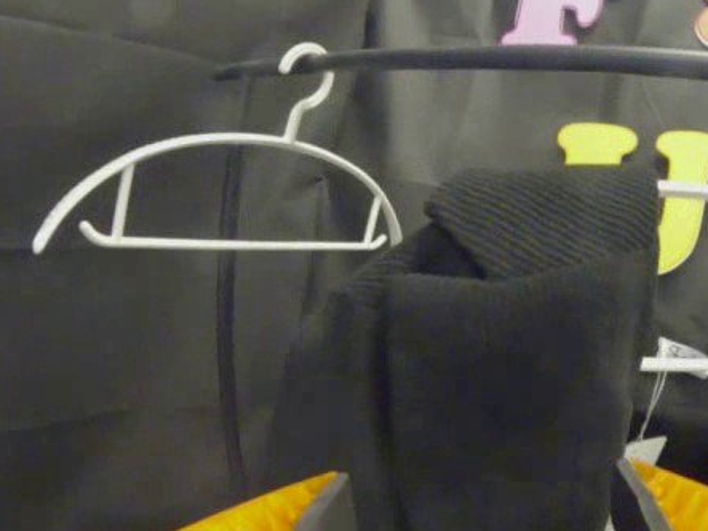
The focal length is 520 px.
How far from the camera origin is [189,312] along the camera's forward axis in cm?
101.1

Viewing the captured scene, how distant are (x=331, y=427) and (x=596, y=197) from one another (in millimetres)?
158

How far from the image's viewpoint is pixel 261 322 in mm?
1142

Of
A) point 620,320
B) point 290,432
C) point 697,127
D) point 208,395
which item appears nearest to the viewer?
point 620,320

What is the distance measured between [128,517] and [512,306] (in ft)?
3.68

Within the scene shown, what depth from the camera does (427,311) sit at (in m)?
0.19

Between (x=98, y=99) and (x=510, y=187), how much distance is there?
851mm

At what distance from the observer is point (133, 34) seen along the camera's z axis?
0.81m

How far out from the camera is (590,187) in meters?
0.19

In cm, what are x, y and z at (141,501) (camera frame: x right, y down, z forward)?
(-50.0, 58.1, 94.4)

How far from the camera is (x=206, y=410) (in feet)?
3.47

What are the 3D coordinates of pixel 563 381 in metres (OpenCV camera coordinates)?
(0.079, 0.053, 0.182)

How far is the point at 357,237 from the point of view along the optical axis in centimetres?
118.4

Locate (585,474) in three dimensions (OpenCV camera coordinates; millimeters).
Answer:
(91, 103, 183)

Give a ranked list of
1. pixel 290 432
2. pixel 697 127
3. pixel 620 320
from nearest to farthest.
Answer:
pixel 620 320 → pixel 290 432 → pixel 697 127

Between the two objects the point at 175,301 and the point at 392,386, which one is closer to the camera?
the point at 392,386

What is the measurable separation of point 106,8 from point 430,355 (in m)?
0.93

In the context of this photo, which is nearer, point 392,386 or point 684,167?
point 392,386

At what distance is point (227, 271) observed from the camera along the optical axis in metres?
0.56

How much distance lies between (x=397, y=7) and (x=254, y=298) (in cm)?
92.3

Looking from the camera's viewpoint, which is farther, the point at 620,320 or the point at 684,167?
the point at 684,167

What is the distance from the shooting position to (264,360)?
45.65 inches

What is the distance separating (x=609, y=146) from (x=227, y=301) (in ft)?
2.57
